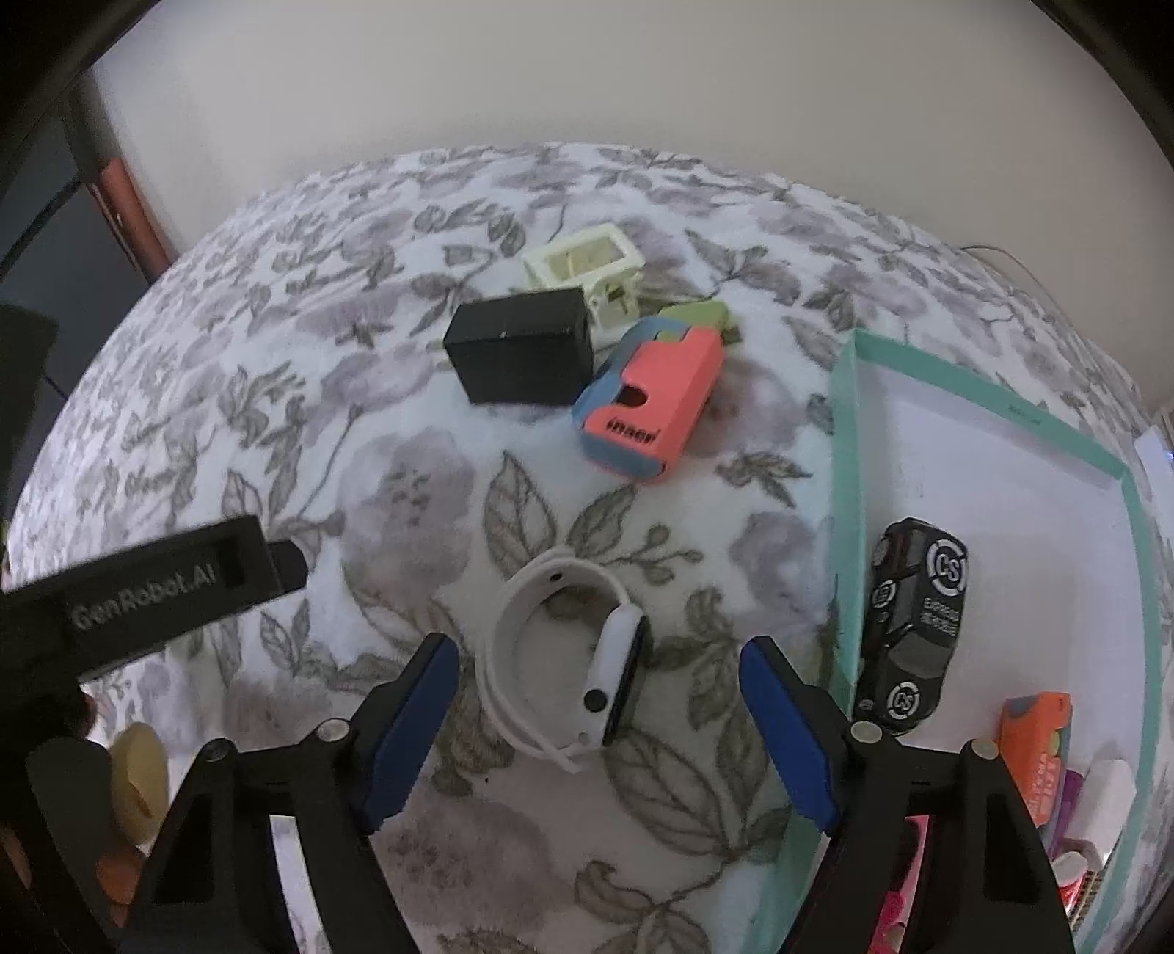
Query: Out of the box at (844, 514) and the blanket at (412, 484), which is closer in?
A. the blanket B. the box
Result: B
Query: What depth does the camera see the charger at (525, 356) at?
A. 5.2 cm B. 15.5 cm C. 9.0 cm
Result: B
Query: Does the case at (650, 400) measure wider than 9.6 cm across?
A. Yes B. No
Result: B
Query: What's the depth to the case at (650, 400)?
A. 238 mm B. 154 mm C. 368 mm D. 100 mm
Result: B
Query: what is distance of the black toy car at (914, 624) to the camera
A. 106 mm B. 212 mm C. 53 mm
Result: A
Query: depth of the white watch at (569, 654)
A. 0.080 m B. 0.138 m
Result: B
